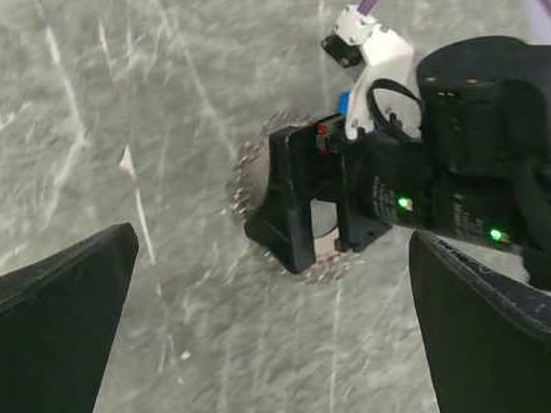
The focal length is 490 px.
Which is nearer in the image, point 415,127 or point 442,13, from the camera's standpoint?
point 415,127

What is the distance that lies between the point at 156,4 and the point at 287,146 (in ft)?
0.75

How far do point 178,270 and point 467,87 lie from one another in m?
0.27

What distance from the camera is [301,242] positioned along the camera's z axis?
335 mm

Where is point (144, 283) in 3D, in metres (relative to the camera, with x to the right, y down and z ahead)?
(-0.103, 0.061, 0.392)

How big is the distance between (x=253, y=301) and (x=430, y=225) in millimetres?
189

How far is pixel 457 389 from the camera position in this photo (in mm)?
107

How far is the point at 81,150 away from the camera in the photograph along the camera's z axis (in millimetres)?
386

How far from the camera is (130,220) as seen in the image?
15.55 inches

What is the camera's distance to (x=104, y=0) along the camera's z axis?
413 millimetres

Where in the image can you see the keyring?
[250,190]

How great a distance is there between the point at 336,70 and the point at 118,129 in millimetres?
237

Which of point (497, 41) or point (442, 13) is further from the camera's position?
point (442, 13)

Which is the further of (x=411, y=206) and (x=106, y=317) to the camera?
(x=411, y=206)

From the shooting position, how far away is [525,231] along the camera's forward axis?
0.811 feet

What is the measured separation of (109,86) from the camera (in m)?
0.40

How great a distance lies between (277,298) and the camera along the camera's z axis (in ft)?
1.45

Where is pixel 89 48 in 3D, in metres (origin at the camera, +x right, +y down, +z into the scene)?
(-0.154, -0.131, 0.401)
